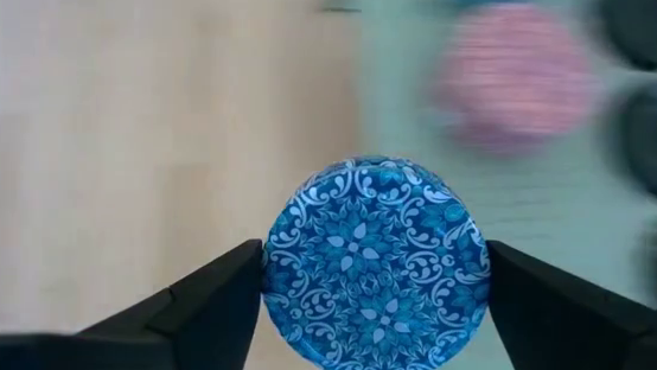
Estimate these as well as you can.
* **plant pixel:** Not found.
* **depth to the blue patterned tin at (376, 276):** 9.7 cm.
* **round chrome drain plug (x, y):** Not in the image.
